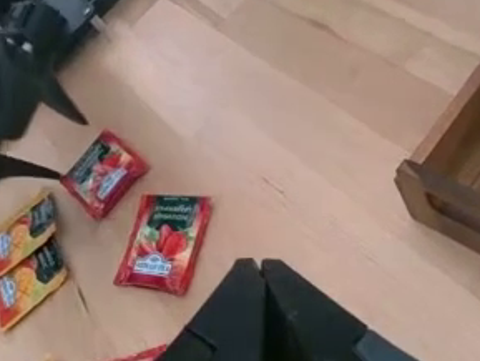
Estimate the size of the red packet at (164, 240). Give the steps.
Real span ≈ 7.1 cm
Edge pixels: (151, 286), (177, 197)
Span in pixels = sqrt((177 - 151)^2 + (286 - 197)^2) = 93 px
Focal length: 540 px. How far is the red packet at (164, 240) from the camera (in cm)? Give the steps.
Distance = focal length * real span / span in pixels = 540 * 7.1 / 93 = 41.2 cm
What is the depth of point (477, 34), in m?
0.363
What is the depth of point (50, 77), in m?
0.444
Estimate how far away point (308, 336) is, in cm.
7.4
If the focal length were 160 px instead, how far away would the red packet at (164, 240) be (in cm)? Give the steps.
Distance = focal length * real span / span in pixels = 160 * 7.1 / 93 = 12.2 cm
